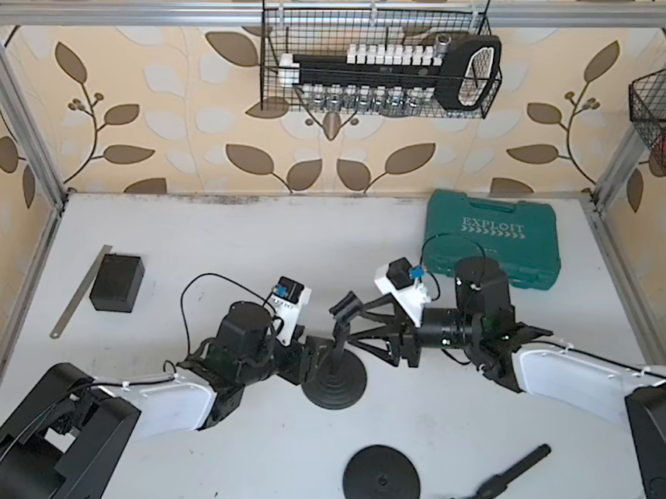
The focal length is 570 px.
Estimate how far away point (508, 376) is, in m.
0.681
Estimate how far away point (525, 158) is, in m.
1.189
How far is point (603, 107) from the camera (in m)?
1.096
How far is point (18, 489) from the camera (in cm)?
46.0
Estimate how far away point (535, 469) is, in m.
0.859
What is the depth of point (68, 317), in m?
1.042
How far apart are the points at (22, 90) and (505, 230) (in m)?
0.954
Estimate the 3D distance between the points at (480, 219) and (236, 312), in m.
0.603
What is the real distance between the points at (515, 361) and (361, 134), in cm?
60.8
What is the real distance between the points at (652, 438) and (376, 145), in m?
0.786
